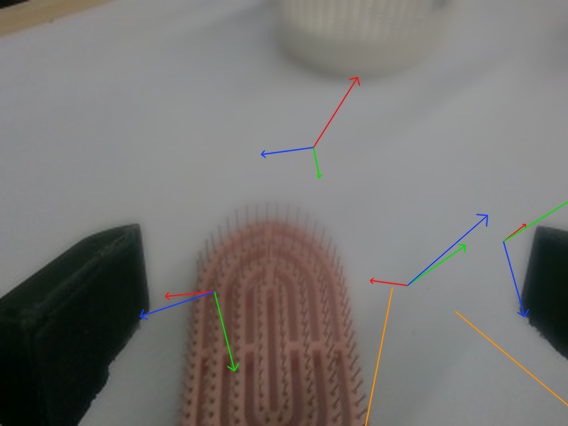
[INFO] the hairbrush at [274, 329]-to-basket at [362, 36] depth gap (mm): 85
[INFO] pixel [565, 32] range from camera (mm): 337
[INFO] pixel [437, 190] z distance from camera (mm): 233
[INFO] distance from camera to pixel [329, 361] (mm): 167
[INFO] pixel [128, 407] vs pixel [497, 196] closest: pixel [128, 407]
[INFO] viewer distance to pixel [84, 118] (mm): 268
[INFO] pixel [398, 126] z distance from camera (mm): 264
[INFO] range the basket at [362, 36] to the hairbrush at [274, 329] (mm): 202
